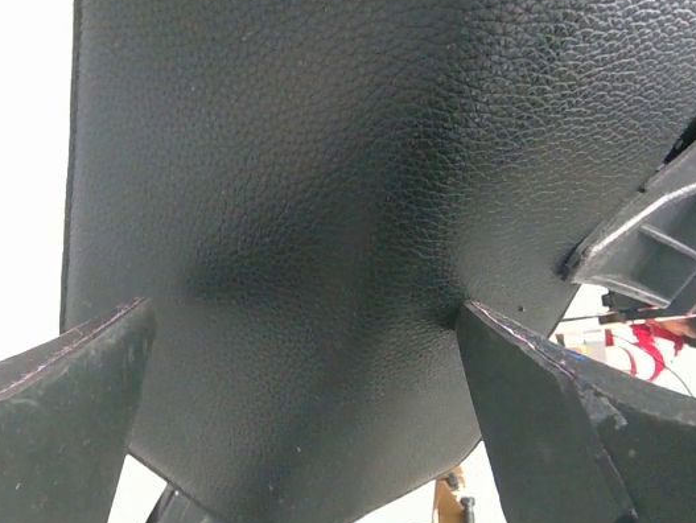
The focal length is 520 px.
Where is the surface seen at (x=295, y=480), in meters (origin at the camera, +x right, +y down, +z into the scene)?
(-0.017, 0.068, 0.162)

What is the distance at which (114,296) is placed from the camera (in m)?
0.16

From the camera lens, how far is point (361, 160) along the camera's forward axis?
0.12 meters

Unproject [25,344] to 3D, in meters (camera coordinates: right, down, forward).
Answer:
(-0.185, 0.048, 0.284)

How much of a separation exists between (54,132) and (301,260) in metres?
0.28

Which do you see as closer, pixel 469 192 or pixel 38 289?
pixel 469 192

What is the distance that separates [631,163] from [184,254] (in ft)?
0.44

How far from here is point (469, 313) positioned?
0.477 feet

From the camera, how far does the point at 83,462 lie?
0.10 metres

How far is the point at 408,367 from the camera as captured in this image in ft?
0.49

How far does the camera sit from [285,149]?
12.2 cm

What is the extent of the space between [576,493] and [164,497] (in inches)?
13.86

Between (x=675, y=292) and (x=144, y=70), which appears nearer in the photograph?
(x=144, y=70)

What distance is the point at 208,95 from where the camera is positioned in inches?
4.92

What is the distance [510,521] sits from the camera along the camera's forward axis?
116mm

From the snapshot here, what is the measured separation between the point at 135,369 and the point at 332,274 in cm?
5.6

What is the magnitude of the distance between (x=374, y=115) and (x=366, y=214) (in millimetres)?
23

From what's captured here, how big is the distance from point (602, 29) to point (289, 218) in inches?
3.26

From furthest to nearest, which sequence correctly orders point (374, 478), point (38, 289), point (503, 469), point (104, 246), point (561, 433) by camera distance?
point (38, 289) → point (374, 478) → point (104, 246) → point (503, 469) → point (561, 433)

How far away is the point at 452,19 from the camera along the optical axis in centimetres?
10.2

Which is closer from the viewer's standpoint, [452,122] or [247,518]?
[452,122]

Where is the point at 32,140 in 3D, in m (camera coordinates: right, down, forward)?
(-0.198, -0.076, 0.309)

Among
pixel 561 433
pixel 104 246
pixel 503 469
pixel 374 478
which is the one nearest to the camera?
pixel 561 433
